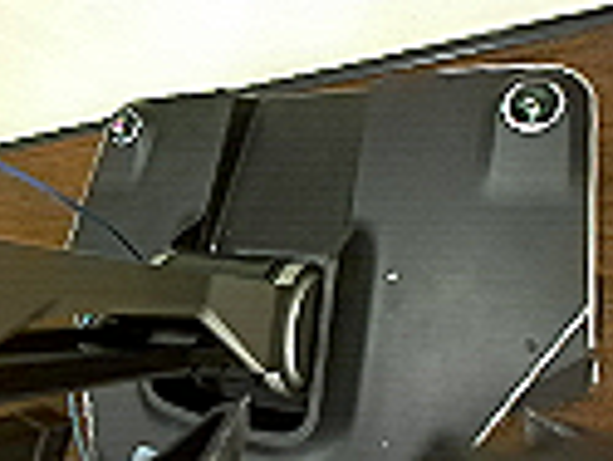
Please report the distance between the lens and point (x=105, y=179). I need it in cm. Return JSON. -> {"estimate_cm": 64.6}
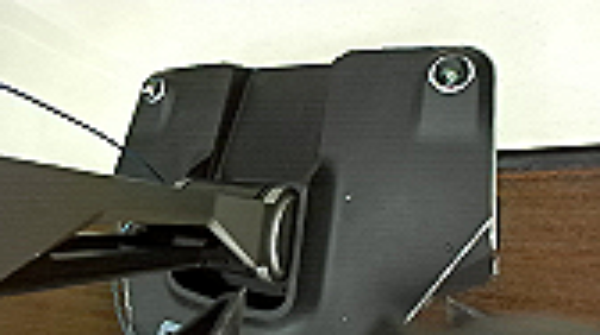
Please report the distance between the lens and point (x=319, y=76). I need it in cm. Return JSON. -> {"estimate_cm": 55.8}
